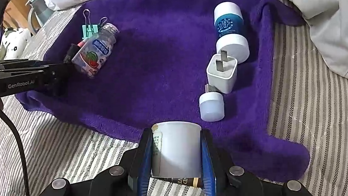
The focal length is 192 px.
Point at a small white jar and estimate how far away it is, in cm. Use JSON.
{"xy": [212, 105], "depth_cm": 17.1}
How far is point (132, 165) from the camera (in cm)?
7.8
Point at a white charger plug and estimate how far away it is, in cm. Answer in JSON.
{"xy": [221, 73], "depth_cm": 17.8}
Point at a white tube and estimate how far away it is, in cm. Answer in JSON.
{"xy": [176, 150], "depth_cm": 9.8}
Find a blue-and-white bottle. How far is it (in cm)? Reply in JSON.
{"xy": [230, 32], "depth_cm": 19.3}
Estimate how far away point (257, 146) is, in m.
0.128
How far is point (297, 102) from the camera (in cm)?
17.6
